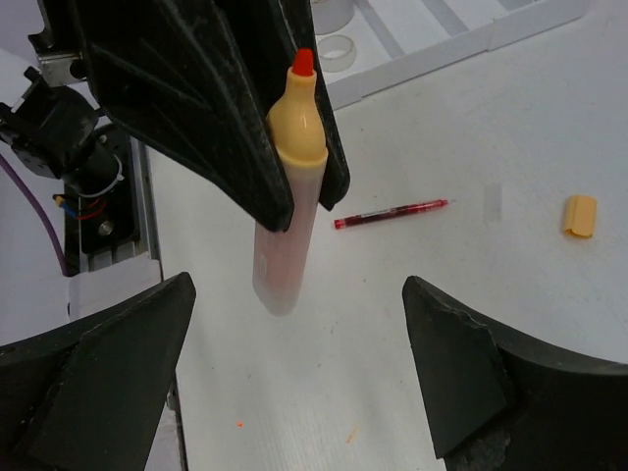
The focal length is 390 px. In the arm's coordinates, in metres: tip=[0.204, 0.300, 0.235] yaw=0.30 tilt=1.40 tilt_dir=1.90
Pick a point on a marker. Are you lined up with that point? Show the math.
Marker: at (292, 147)
Going straight down, the gripper lands at: (297, 283)
Offset right in the image ≈ 0.012 m
Offset up in the image ≈ 0.014 m
Image right, in the arm's axes = (cos(yaw), sin(yaw)) = (cos(0.30), sin(0.30)) = (0.955, 0.296)
Image up, in the arm's axes = (-sin(yaw), cos(yaw)) = (-0.296, 0.955)
Move = offset right × image right + offset up × image up = 0.012 × (0.955, 0.296) + 0.014 × (-0.296, 0.955) = (0.007, 0.017) m
Goal = tip + move = (0.204, 0.300) + (0.007, 0.017) = (0.211, 0.317) m
Distance to move = √(0.007² + 0.017²) = 0.018 m
Lined up (within 0.02 m)? 0.018 < 0.02, so yes
